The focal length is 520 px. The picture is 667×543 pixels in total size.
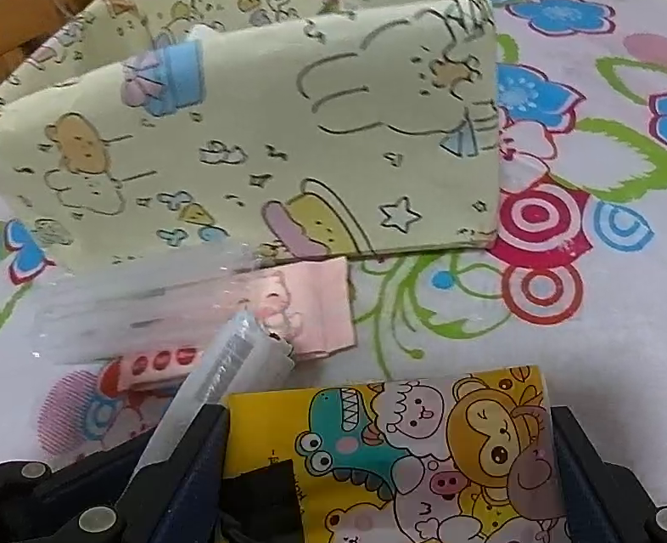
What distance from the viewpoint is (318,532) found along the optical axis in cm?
9.7

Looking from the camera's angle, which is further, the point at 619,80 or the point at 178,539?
the point at 619,80

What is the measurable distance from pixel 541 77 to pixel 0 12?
720 millimetres

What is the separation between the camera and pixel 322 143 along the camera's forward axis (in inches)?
6.23

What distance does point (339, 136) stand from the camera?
0.512ft

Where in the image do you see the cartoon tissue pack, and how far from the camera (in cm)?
[416, 498], 9.8 cm

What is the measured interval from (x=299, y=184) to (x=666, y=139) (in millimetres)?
182

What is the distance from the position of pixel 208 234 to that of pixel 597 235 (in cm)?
15.0

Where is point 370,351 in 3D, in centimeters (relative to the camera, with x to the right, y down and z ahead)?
(1.2, 2.7, 17.3)

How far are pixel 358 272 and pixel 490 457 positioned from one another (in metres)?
0.109

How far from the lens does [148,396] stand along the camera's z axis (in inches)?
7.17

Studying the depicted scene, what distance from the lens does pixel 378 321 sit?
0.181 m

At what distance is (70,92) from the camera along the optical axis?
14.7 cm

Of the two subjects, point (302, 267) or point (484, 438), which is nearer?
point (484, 438)

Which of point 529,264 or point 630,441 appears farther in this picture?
point 529,264

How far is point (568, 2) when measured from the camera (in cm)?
34.5

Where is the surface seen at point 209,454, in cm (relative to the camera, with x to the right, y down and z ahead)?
(-2.6, 3.6, 9.9)

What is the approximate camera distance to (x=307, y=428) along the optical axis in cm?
10.9
